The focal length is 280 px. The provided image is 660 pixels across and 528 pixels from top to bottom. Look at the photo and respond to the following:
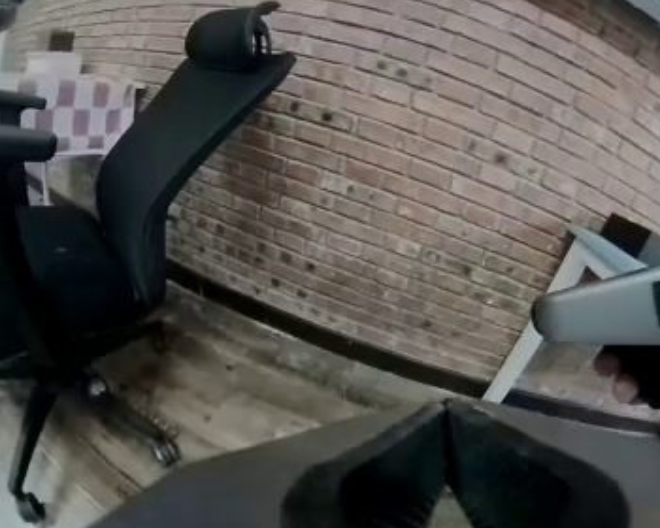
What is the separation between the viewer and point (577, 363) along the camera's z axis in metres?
0.744

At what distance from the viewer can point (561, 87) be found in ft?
1.662

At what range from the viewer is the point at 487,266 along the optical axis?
2.508 ft

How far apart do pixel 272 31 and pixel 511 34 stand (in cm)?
69.7

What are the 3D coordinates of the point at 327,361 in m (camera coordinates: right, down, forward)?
(-0.022, 0.356, 1.056)

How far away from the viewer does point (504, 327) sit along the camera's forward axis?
810 millimetres

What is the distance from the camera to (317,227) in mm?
935

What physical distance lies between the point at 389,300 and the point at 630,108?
0.969 metres

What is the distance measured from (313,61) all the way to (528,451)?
951 millimetres

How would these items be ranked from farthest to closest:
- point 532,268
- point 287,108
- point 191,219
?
point 191,219 > point 287,108 > point 532,268

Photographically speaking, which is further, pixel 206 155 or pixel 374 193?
pixel 374 193

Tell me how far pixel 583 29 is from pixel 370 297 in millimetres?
1050

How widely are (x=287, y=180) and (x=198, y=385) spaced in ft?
2.248

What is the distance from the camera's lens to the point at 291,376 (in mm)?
973

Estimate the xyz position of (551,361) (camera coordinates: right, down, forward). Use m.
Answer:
(0.769, 0.372, 0.783)

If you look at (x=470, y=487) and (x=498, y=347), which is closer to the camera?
(x=470, y=487)

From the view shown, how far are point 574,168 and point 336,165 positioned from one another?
69.5 centimetres

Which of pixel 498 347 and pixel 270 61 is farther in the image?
pixel 498 347

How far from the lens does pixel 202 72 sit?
670mm

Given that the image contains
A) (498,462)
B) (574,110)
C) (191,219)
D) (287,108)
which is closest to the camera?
(498,462)

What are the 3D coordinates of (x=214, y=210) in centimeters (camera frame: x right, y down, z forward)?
(-42.6, -18.9, 107.5)

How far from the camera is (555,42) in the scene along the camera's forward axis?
469 millimetres

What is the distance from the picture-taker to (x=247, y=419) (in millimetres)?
810
